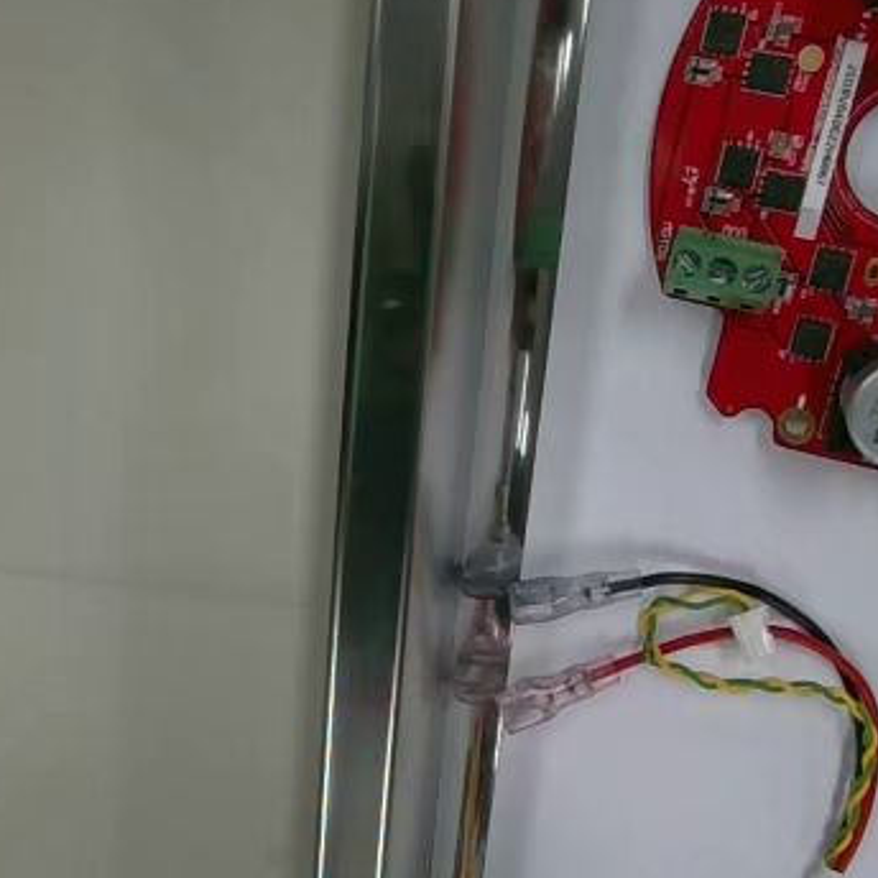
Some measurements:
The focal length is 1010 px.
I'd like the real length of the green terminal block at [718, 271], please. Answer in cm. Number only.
1.6
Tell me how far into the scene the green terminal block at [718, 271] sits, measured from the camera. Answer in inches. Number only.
6.0
